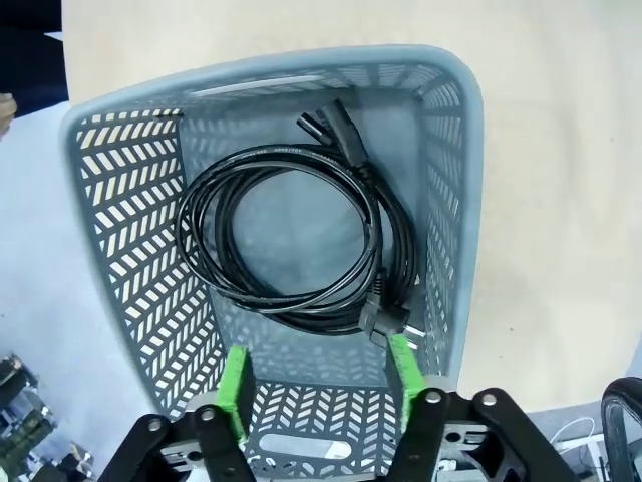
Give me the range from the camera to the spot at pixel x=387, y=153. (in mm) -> 259
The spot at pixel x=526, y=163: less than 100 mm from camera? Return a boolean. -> false
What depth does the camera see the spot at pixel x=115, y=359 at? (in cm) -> 180.8
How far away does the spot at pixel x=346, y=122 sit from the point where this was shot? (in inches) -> 9.6
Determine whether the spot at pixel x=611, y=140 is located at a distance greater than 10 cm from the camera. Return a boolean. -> true
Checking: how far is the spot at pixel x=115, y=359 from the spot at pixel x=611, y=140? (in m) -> 2.266
